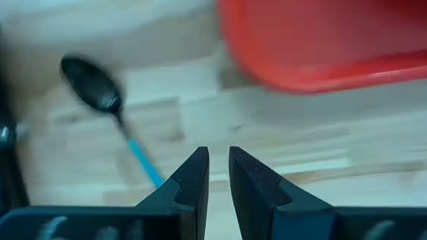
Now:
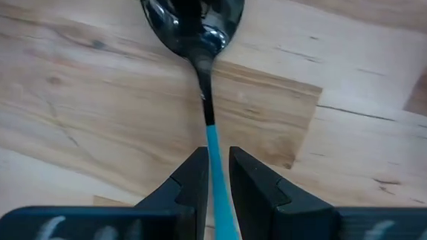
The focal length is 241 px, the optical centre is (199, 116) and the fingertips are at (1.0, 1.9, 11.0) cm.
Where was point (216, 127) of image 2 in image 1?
[134, 139]
